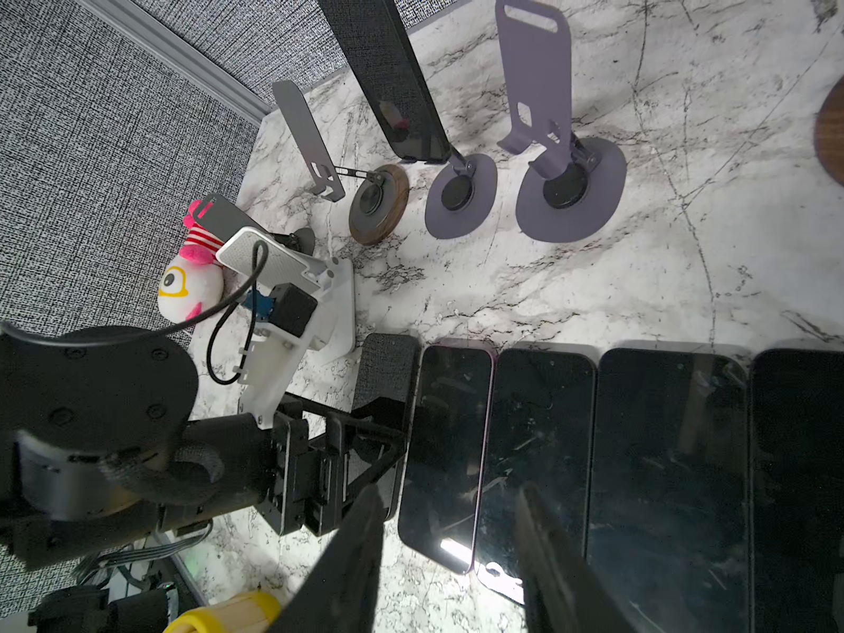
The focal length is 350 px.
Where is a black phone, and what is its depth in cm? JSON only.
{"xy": [543, 383], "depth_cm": 23.8}
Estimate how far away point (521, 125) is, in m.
0.239
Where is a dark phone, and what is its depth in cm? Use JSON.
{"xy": [437, 517], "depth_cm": 26.0}
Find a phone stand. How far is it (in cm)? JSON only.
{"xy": [539, 69], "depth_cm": 19.3}
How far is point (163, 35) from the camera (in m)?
0.634
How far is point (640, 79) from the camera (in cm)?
26.3
